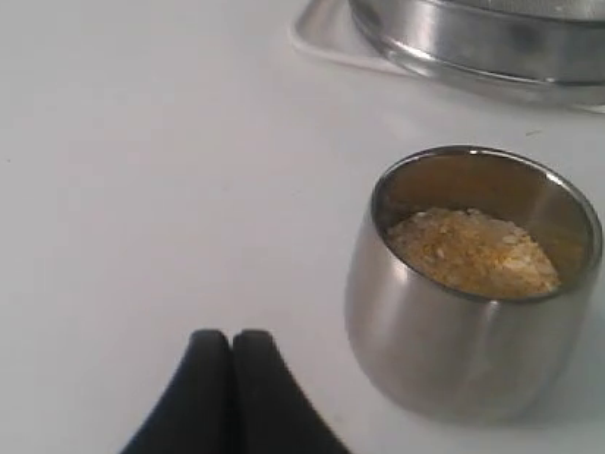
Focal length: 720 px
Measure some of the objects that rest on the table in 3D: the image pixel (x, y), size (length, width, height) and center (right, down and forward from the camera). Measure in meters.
1. stainless steel cup: [438, 352], [0.068, 0.066, 0.075], [0.051, 0.025, 0.254] m

